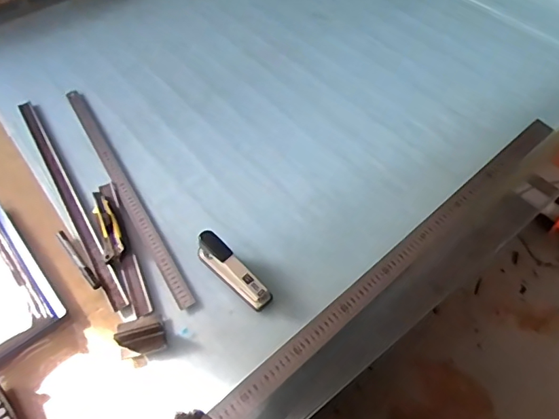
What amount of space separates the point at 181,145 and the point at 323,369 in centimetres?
50.4

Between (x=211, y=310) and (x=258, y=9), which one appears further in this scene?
(x=258, y=9)

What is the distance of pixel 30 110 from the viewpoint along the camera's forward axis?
1033mm

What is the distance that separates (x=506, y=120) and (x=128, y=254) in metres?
0.773

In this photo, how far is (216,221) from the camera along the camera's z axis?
80.8 cm

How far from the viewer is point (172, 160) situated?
90.3 centimetres

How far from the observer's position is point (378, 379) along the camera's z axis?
1.415m

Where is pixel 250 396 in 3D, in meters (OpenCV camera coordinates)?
(-0.039, 0.253, 0.632)

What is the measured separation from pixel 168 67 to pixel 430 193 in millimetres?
746

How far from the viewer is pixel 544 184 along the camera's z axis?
2.819ft

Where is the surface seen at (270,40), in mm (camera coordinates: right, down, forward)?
(-20, -382, 1048)

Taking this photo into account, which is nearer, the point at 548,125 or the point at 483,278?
the point at 548,125

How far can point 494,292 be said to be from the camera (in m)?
1.586

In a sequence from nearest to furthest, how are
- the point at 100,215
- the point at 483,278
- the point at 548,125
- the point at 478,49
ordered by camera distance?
the point at 100,215 → the point at 548,125 → the point at 478,49 → the point at 483,278

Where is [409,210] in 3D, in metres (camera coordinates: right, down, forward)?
(0.228, 0.001, 0.819)

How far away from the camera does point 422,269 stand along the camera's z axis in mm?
767

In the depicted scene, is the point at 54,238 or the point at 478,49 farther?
the point at 478,49

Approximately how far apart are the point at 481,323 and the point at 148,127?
1.211 meters

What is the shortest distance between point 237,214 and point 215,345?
0.743ft

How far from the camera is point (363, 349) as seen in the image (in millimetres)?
691

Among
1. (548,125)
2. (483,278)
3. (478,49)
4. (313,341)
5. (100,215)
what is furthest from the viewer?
(483,278)

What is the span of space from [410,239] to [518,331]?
0.952 metres

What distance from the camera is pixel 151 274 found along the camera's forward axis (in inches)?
30.34
